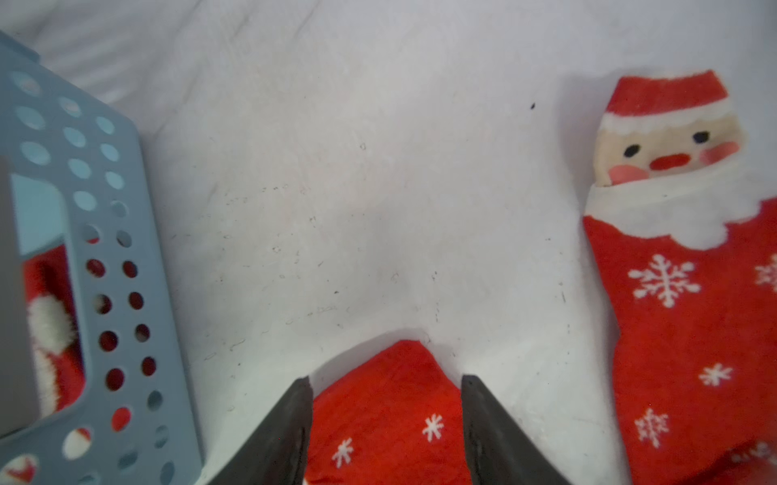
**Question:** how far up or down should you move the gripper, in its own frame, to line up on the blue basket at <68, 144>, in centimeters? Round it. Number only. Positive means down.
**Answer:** -7

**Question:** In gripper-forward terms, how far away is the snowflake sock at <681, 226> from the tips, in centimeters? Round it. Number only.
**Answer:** 6

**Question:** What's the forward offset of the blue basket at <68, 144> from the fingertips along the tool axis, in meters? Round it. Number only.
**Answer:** 0.06

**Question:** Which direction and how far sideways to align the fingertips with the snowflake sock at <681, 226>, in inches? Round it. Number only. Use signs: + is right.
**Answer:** 6

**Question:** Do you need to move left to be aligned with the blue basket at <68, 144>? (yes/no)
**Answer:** yes

